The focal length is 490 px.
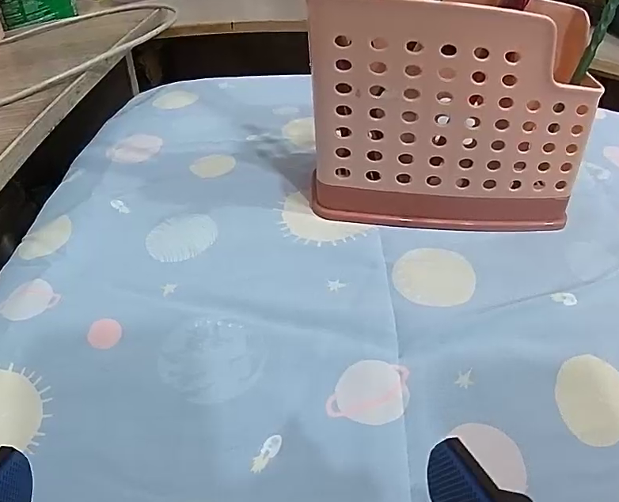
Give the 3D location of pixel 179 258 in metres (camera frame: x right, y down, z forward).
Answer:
(-0.079, 0.004, 0.290)

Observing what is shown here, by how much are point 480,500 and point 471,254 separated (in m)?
0.22

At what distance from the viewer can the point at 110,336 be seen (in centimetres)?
24.5

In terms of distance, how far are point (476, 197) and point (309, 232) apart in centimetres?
11.1

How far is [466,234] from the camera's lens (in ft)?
1.01

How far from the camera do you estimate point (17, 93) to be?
0.35 metres

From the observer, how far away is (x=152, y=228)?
0.31m

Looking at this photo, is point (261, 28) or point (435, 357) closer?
point (435, 357)

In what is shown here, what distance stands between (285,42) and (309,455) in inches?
20.68

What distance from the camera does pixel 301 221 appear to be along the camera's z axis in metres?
0.32

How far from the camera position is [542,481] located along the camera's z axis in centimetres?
18.7

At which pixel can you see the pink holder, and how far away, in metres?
(446, 122), 0.271 metres

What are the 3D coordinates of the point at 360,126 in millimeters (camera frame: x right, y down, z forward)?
(31, -73, 278)

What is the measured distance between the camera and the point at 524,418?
0.691 ft

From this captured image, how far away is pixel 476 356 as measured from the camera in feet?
0.78

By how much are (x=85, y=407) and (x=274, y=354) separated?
0.10 meters

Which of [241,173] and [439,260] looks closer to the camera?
[439,260]

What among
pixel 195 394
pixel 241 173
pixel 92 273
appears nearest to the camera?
pixel 195 394
